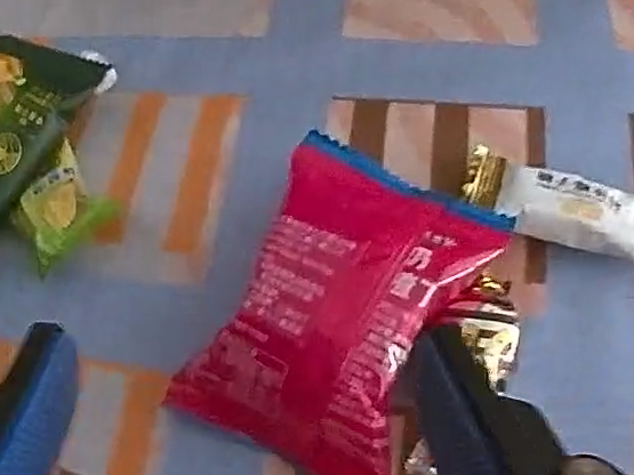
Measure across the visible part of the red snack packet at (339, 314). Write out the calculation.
Actual size ≈ 6.9 cm
Edges: (272, 449), (405, 182)
Size in the image = sqrt((405 - 272)^2 + (449 - 182)^2) = 298 px
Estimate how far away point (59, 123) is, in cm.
20.5
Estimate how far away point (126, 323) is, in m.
0.182
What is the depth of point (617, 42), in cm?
19.5
